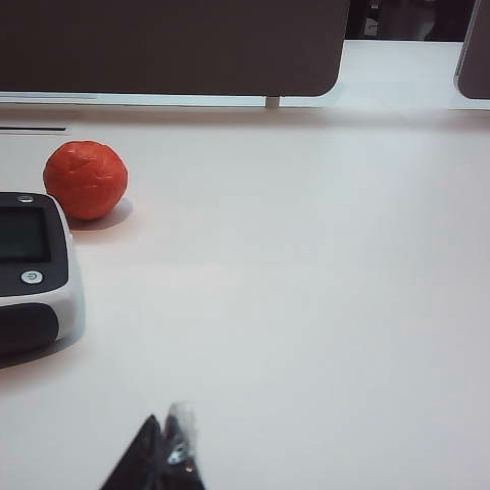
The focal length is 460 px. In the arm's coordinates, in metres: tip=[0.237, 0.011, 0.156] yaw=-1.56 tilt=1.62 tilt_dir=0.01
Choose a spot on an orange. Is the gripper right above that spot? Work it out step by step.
Orange: at (86, 176)
Spot straight below the gripper: below the image
Offset right in the image: about -0.106 m
Offset up in the image: about 0.325 m
Image right, in the arm's axes = (cos(yaw), sin(yaw)) = (cos(-1.56), sin(-1.56)) = (0.011, -1.000)
Image up, in the arm's axes = (-sin(yaw), cos(yaw)) = (1.000, 0.011)
Move = offset right * image right + offset up * image up = -0.106 * (0.011, -1.000) + 0.325 * (1.000, 0.011) = (0.324, 0.110) m
Goal = tip + move = (0.237, 0.011) + (0.324, 0.110) = (0.561, 0.121) m
Length of the move = sqrt(0.324^2 + 0.110^2) = 0.342 m
Lined up (within 0.02 m)? 0.342 >= 0.02, so no
